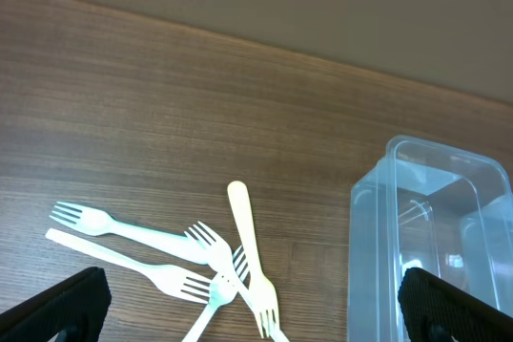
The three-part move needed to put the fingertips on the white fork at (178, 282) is 7.5 centimeters left, 15.3 centimeters down and 14.9 centimeters forward.
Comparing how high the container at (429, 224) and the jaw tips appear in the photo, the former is higher.
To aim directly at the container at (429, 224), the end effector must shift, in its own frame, down.
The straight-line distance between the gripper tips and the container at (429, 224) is 36.1 centimeters.
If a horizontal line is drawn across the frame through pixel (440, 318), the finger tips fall above it.
